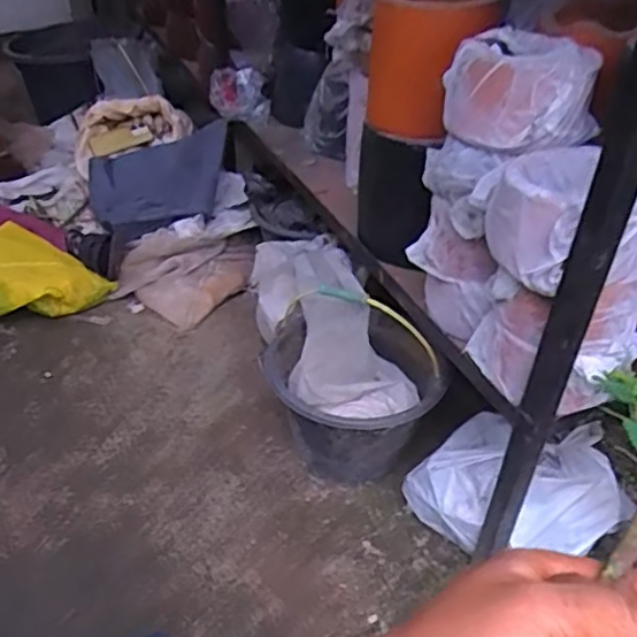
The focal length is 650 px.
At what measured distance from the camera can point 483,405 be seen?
3.537 ft

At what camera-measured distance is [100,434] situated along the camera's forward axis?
117.2cm

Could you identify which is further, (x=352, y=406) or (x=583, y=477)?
(x=352, y=406)

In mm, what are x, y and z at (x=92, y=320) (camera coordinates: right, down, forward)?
(-518, 4, 1457)

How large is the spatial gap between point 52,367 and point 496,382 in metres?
0.92

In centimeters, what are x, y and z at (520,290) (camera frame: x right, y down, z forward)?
(21.3, -2.7, 73.6)

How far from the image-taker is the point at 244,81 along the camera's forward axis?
5.164 ft

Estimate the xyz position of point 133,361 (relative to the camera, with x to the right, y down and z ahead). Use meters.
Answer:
(-0.390, 0.091, 1.344)

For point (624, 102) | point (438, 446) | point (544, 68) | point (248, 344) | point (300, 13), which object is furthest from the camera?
point (300, 13)

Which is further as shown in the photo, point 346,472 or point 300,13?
point 300,13

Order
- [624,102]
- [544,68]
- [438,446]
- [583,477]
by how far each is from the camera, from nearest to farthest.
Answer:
1. [624,102]
2. [544,68]
3. [583,477]
4. [438,446]

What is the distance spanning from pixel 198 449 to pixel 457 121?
69.9 cm

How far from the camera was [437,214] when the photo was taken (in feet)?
2.85

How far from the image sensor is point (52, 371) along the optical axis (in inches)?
51.44

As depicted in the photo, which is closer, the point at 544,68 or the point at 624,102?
the point at 624,102

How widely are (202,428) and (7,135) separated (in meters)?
1.52

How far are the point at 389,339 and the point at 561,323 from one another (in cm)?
45.2

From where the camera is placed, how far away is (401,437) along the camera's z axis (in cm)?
109.9

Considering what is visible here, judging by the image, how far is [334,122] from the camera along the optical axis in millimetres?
1372

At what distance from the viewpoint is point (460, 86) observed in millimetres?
779

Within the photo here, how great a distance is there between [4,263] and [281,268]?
67.5 cm

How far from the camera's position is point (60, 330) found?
4.680ft

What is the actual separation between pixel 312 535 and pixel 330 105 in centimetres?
86.7
